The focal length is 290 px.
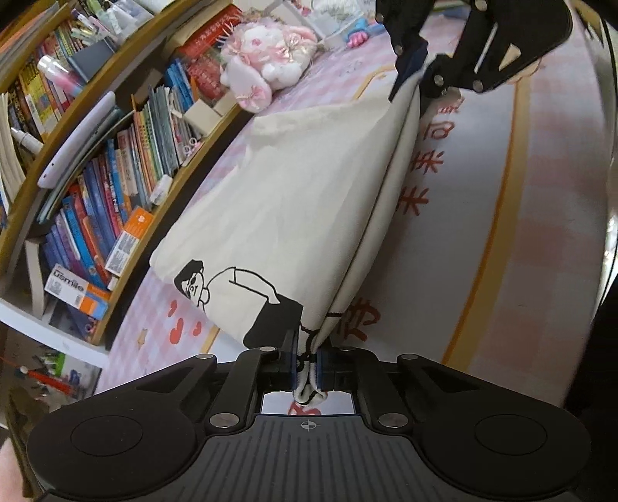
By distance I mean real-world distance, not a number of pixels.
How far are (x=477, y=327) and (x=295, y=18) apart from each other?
77.6 centimetres

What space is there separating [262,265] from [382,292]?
0.342 feet

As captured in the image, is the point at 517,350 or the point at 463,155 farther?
the point at 463,155

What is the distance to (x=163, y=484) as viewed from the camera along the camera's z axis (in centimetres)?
3.6

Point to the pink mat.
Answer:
(502, 232)

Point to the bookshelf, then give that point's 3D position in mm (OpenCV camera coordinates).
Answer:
(97,174), at (-435, -188, 451)

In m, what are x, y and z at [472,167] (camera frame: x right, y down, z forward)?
(0.107, -0.065, 0.160)

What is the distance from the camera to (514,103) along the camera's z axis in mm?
156

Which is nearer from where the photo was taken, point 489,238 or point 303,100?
point 489,238

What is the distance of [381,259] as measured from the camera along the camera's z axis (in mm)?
175

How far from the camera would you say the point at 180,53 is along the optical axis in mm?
479

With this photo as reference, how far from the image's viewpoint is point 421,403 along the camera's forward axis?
70 mm

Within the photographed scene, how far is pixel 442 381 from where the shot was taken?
78mm

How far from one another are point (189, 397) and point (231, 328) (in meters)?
0.150

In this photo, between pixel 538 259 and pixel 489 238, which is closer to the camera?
pixel 538 259

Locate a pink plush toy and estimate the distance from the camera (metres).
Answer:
[263, 66], 0.450 metres

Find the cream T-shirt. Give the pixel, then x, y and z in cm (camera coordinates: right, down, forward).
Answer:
(294, 201), at (-1.4, -5.6, 24.5)

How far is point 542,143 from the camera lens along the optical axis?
129 millimetres

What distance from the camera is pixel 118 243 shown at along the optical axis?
1.581 ft

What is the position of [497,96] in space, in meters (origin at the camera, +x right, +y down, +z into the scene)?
(0.154, -0.139, 0.169)

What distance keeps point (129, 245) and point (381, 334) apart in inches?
20.97
